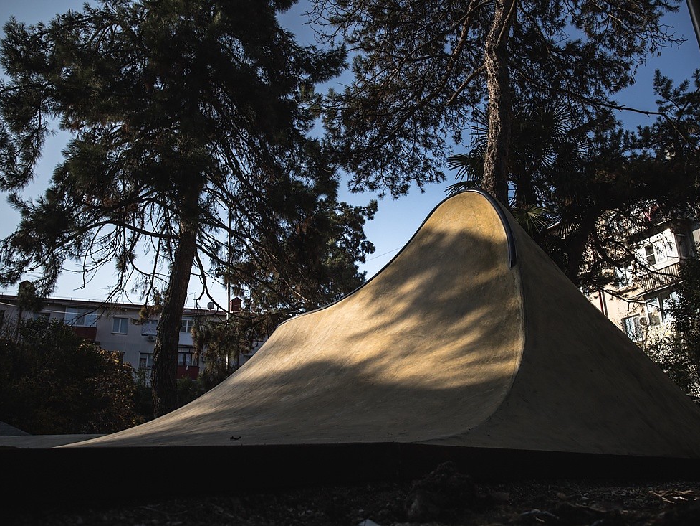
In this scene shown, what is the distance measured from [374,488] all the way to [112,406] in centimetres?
1973

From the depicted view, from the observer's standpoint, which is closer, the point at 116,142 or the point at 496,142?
the point at 496,142

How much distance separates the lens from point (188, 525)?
1.89 metres

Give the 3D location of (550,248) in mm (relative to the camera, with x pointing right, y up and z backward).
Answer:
(4702, 336, -11947)

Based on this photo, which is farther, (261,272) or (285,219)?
(261,272)

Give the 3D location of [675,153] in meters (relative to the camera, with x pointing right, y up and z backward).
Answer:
(7.24, 2.44, -11.29)

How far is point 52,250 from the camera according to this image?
364 inches

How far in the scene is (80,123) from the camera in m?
11.0

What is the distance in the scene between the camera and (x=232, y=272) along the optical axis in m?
12.5

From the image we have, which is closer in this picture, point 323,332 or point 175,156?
point 323,332

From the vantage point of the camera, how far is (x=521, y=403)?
3312 mm

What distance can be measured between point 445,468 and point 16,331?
21753 millimetres

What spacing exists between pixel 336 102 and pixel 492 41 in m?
3.38

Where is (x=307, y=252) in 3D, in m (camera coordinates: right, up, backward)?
(-0.97, 0.23, -11.64)

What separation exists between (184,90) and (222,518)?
927 centimetres

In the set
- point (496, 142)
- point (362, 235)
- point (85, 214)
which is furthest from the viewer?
point (362, 235)

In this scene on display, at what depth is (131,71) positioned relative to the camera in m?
10.4

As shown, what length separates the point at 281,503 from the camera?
2232 mm

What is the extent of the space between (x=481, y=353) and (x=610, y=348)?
125 centimetres

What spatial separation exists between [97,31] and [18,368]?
11.8 m

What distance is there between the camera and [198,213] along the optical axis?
8919 mm

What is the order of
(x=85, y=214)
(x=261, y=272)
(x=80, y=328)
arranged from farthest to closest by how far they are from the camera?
(x=80, y=328)
(x=261, y=272)
(x=85, y=214)

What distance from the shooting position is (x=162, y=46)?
9.47 m
